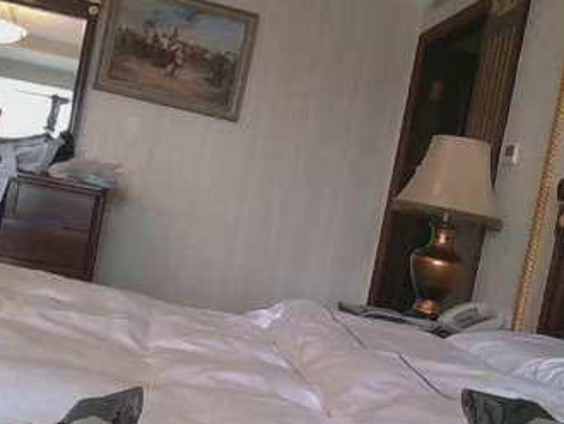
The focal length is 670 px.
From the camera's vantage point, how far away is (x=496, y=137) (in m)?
2.897

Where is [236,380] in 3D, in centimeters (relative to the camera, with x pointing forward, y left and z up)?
(99.6, 6.8, -25.4)

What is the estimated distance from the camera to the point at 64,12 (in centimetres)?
359.0

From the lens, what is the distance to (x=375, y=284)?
3943 millimetres

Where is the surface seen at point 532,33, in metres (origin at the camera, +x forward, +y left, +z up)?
(2.787, -1.025, 0.730)

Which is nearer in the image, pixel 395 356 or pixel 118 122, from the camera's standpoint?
pixel 395 356

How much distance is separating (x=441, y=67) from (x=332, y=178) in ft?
2.903

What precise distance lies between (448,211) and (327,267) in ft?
4.915

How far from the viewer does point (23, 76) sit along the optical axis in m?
3.551

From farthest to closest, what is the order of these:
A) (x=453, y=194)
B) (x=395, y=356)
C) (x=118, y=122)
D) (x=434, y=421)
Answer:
(x=118, y=122)
(x=453, y=194)
(x=395, y=356)
(x=434, y=421)

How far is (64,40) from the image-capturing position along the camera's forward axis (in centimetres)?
359.2

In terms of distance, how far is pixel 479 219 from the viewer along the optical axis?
2.565 m

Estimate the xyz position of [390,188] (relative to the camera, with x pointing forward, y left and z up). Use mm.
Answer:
(4003, -643, 133)

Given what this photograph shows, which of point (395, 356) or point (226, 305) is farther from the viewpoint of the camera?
point (226, 305)

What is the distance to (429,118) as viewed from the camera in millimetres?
3895

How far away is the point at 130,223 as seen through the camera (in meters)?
3.718

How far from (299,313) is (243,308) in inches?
89.00

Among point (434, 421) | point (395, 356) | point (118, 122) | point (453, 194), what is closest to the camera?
point (434, 421)

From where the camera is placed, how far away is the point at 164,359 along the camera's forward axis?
108.7 cm

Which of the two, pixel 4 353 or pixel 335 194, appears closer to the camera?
pixel 4 353

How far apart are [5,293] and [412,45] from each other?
318.5 centimetres

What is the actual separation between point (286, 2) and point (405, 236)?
4.943ft

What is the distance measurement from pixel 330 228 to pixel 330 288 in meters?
0.355
